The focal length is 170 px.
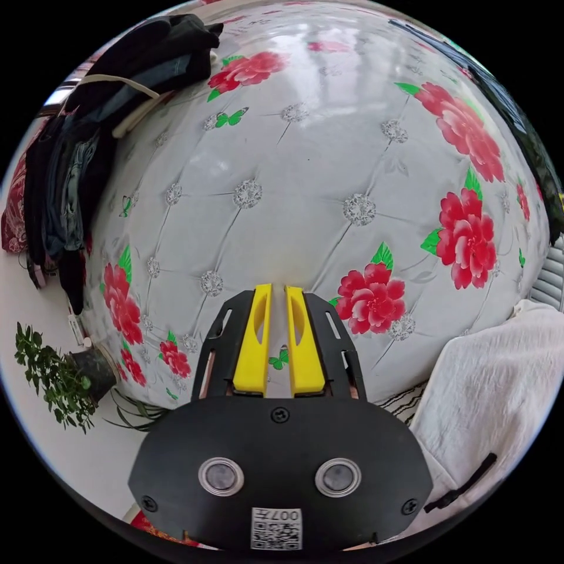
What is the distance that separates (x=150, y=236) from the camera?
19.5 centimetres

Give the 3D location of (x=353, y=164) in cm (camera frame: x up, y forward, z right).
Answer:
(12.5, 13.4, 7.3)

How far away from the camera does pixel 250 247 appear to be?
0.172 meters

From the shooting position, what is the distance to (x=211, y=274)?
18.7 centimetres

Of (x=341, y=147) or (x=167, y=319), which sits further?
(x=167, y=319)

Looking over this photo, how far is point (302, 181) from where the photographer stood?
14.8cm

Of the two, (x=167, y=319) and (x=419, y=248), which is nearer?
(x=419, y=248)

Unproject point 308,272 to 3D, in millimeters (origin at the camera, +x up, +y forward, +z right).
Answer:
(14, 166, 25)

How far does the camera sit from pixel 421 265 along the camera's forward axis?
0.458 feet

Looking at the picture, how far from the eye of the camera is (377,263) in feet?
0.493

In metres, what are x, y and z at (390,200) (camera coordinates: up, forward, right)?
(0.088, 0.134, 0.110)

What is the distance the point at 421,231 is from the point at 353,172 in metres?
0.095

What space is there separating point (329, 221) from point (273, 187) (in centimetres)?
6.8

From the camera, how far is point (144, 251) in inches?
7.99

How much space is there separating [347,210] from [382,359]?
6.80 inches

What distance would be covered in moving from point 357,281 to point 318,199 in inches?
3.59

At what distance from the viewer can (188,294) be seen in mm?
199

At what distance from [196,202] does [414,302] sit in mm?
282

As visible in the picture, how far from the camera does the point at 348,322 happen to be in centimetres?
16.7

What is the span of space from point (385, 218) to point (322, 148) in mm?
100
